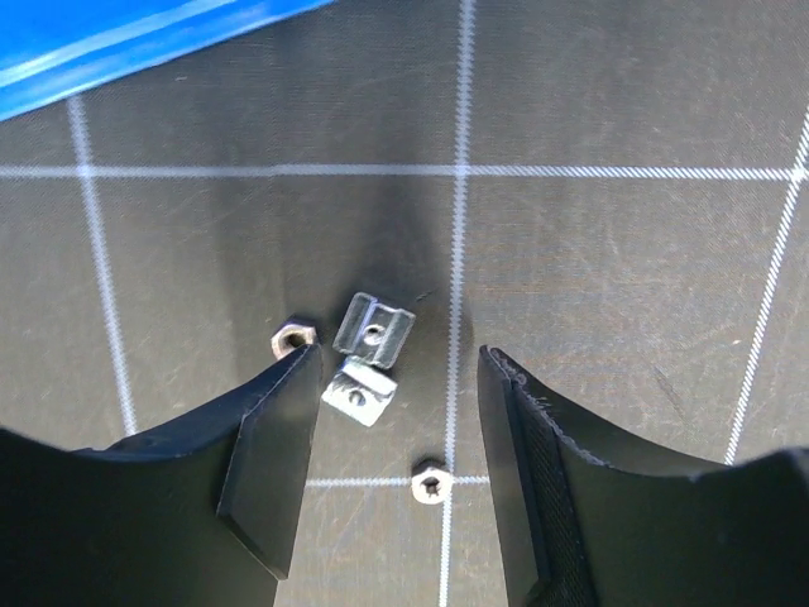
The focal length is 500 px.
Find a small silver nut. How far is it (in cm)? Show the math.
Pixel: (431, 483)
Endpoints: (411, 483), (451, 483)
Size in pixels = 451 - 411 = 40 px
Real size ≈ 1.4 cm
Depth = focal length × real size / size in pixels = 500 × 1.4 / 40 = 17.5 cm
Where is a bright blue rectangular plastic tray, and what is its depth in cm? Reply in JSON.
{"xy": [63, 47], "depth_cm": 12.5}
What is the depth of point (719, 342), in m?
0.17
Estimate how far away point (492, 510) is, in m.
0.18
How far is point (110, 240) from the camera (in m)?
0.15
